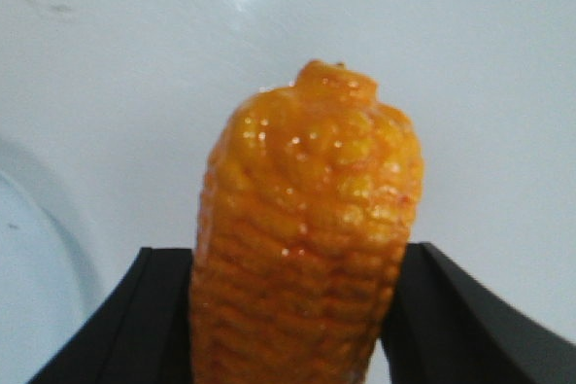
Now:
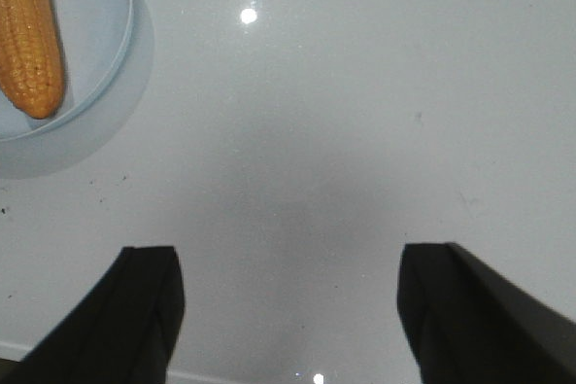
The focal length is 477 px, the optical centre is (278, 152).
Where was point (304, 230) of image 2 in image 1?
out of view
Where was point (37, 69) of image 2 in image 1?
out of view
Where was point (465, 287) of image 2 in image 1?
on the gripper
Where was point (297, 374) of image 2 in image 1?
out of view
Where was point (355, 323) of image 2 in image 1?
out of view
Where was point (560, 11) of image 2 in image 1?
out of view
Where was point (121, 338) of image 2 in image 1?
on the gripper
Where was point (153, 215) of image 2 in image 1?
out of view
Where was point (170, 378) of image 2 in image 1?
out of view
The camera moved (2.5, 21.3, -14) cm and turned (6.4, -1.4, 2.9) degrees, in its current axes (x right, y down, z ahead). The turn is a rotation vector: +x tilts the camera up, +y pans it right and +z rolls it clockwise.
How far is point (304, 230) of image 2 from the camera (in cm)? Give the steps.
Match in image 1: out of view, so can't triangulate
Depth by eye ≈ 30.6 cm
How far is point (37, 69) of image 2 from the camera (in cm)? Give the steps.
Match in image 1: out of view, so can't triangulate
Depth by eye ≈ 32.1 cm
